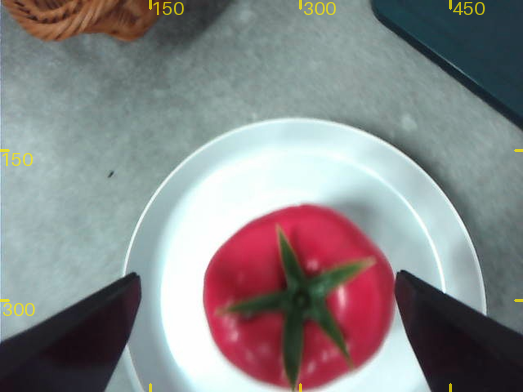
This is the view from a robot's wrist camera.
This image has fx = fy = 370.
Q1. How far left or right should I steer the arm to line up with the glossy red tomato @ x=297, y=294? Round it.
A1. right: 1 cm

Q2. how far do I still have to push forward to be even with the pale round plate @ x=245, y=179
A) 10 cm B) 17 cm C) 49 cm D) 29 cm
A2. A

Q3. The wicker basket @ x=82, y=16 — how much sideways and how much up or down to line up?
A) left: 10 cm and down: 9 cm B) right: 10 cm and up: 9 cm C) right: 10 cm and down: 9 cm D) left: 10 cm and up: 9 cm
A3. D

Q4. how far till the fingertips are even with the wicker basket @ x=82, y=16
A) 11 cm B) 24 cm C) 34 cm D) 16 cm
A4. A

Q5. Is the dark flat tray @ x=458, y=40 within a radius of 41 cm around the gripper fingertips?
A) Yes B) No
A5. A

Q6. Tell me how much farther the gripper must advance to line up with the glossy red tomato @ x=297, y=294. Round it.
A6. 1 cm

